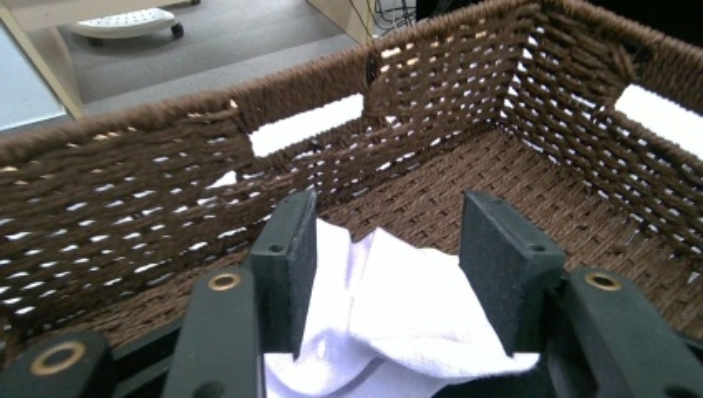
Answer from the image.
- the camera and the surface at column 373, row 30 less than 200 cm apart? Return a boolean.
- true
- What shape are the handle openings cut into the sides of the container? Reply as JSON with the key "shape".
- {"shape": "rectangular"}
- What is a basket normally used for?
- It is normally used for holding, storing or carrying things.
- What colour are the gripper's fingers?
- Dark grey or black
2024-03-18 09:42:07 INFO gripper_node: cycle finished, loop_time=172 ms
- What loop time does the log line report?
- 172 ms
